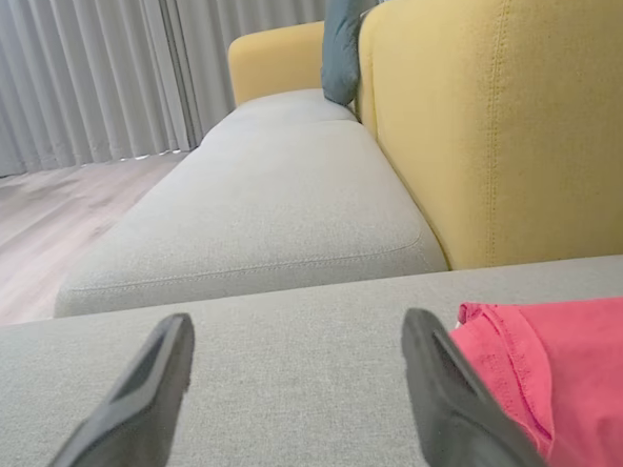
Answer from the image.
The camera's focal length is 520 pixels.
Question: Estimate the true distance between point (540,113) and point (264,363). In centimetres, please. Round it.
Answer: 40 centimetres

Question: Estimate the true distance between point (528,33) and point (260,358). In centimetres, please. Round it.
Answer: 42 centimetres

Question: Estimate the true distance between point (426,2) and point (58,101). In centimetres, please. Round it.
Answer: 363 centimetres

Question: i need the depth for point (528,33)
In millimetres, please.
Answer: 548 millimetres

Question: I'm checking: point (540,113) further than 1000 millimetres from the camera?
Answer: no

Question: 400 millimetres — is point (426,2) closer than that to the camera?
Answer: no

